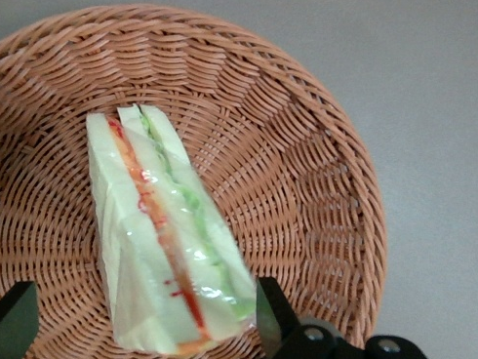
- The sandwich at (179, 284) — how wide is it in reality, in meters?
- about 0.063m
